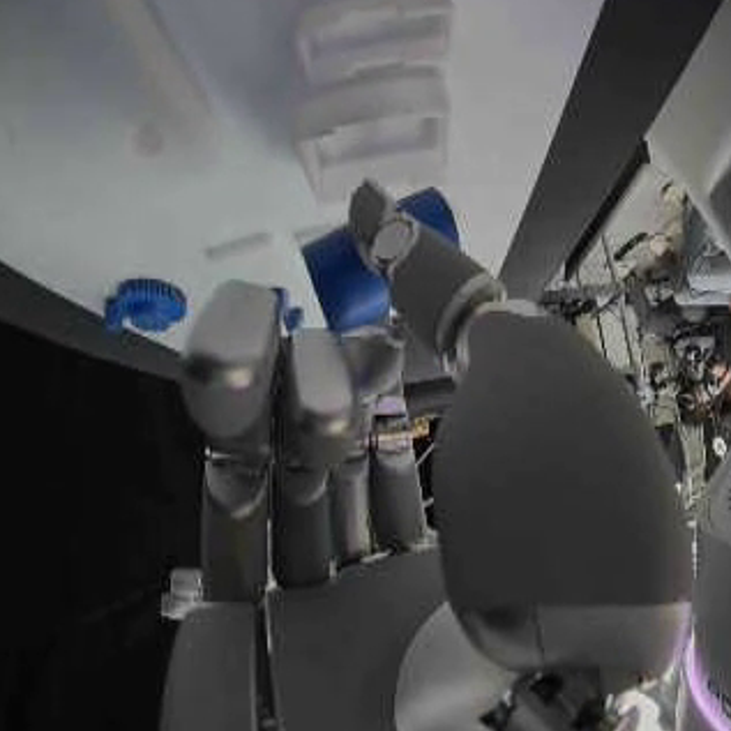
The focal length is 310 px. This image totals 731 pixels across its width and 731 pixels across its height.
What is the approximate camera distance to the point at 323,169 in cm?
15.5

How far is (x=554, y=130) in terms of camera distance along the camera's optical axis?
0.13m

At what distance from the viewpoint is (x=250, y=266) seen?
23.1 cm

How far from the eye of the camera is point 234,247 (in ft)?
0.68

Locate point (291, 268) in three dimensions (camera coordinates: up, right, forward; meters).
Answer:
(0.061, -0.059, 0.240)

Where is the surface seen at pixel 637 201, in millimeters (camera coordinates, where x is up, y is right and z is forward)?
(836, 1619, 1303)

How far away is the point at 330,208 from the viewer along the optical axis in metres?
0.18

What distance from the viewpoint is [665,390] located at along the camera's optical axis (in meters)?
2.03

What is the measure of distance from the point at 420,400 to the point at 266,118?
142.6cm

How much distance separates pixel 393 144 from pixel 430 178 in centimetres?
3.4

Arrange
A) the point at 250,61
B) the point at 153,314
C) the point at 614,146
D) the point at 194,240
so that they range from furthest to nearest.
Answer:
the point at 153,314 → the point at 194,240 → the point at 614,146 → the point at 250,61

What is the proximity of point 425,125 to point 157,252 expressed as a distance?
191 mm

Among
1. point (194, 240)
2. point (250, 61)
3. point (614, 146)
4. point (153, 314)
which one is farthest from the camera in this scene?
point (153, 314)

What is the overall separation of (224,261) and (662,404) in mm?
3525

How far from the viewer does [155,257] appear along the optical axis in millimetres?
200

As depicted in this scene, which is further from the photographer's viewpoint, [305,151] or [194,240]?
[194,240]

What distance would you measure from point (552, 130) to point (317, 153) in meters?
0.13

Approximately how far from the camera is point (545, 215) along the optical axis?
19.8cm

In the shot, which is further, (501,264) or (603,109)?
(501,264)

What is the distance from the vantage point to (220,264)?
0.22m

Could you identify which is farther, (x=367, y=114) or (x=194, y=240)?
(x=194, y=240)

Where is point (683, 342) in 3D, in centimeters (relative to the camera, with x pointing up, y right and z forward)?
(17.4, 264.6, 169.2)

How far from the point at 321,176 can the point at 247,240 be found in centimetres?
7.4
